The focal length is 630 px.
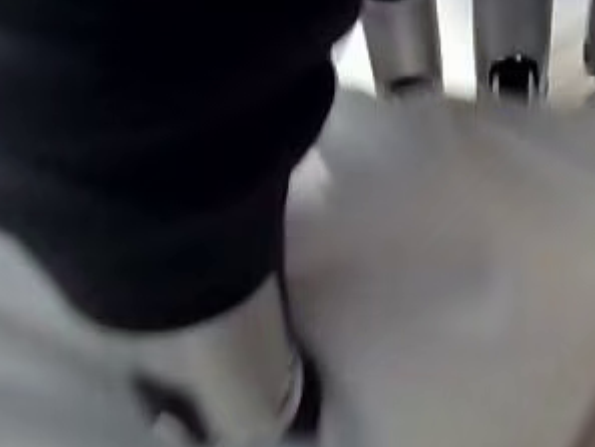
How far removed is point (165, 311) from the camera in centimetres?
7.5

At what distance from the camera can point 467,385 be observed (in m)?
0.104

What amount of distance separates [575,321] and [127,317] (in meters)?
0.078

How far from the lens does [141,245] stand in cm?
6.6

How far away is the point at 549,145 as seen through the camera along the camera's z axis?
0.376 feet

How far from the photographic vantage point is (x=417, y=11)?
134mm

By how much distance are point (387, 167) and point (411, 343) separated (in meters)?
0.033

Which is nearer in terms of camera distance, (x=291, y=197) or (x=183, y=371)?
(x=183, y=371)

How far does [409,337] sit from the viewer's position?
10.8 centimetres

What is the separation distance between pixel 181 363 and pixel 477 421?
5.2 centimetres

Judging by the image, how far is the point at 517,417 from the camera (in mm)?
103

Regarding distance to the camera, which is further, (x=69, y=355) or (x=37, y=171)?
(x=69, y=355)

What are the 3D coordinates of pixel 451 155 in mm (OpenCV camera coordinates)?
(29, -13, 116)

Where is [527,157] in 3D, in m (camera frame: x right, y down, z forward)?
(0.043, -0.012, 0.115)

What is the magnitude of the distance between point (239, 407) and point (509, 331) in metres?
0.051

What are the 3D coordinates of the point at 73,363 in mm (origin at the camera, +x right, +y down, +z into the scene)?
(-38, 25, 115)

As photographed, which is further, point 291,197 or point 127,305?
point 291,197

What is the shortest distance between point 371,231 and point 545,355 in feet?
0.127

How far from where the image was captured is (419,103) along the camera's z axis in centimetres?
12.0

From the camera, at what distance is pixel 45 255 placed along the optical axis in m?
0.068
